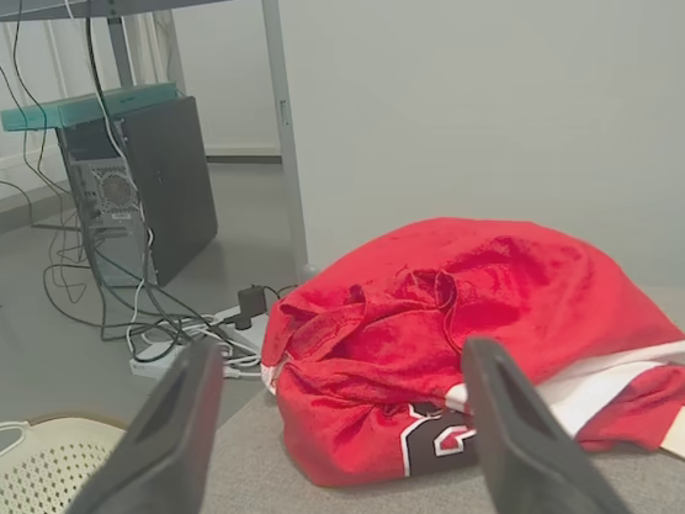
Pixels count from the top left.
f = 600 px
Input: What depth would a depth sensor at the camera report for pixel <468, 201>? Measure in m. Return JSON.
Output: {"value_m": 0.861}
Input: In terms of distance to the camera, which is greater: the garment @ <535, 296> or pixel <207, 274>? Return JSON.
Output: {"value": "pixel <207, 274>"}
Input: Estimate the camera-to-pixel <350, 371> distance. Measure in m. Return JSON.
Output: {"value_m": 0.321}
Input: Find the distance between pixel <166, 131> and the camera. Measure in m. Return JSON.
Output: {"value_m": 1.798}
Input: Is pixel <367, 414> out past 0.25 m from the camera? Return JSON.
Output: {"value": true}
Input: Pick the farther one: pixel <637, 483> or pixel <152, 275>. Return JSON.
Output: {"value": "pixel <152, 275>"}
